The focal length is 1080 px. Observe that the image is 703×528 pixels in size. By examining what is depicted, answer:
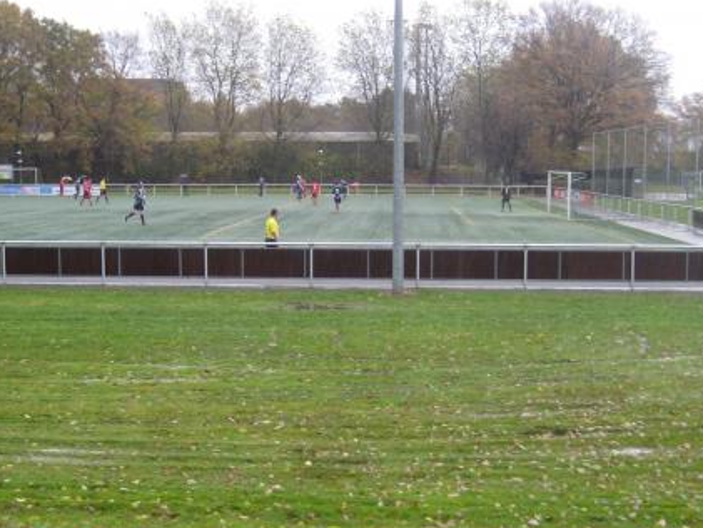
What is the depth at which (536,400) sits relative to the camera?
42.9 feet

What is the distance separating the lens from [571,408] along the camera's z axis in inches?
497

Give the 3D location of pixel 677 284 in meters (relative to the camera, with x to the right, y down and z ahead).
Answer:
(7.76, 0.50, 25.81)

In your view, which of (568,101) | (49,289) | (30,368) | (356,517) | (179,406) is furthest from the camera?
(568,101)

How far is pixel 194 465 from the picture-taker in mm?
10012

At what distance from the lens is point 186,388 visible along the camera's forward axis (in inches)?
545

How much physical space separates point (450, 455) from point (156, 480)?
9.36 feet

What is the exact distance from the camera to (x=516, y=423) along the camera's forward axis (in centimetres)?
1186

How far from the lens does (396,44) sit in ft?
79.7

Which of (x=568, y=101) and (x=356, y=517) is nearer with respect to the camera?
(x=356, y=517)

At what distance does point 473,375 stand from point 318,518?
263 inches

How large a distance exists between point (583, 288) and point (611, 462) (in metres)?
15.5

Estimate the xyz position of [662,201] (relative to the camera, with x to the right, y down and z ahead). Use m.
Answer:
(12.81, -2.58, 44.73)

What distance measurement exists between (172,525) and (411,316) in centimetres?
1286

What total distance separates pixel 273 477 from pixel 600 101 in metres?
68.7

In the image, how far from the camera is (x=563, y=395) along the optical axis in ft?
44.1

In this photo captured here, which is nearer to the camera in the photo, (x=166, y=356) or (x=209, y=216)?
(x=166, y=356)

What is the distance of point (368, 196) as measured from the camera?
261ft

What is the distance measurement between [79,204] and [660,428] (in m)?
57.5

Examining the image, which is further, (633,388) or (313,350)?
(313,350)

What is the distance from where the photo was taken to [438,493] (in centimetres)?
909

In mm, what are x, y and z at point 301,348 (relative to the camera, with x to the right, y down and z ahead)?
(-792, 1333, 17002)

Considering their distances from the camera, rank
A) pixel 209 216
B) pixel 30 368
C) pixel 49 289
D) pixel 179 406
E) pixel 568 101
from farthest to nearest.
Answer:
pixel 568 101, pixel 209 216, pixel 49 289, pixel 30 368, pixel 179 406
